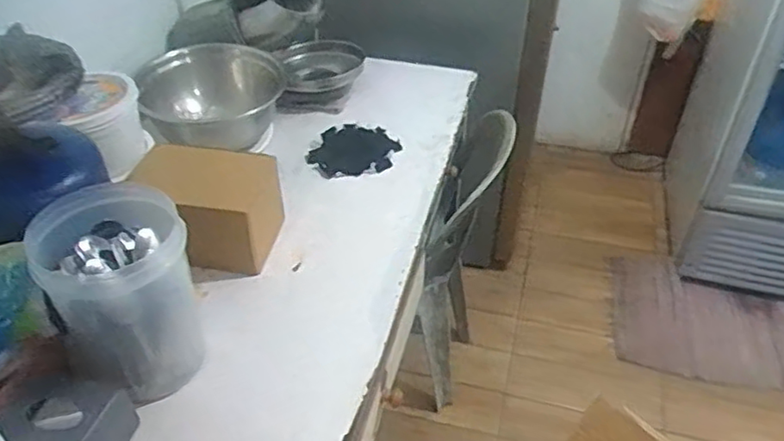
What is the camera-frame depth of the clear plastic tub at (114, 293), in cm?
77.3
